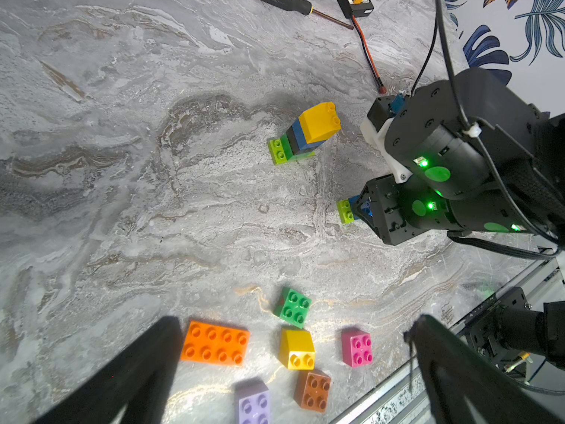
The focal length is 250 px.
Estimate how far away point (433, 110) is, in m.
0.18
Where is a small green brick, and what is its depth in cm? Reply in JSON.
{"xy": [293, 306], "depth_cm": 29.0}
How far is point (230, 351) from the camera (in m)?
0.26
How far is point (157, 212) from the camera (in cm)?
26.6
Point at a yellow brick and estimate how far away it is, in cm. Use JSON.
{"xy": [320, 122], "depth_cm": 27.8}
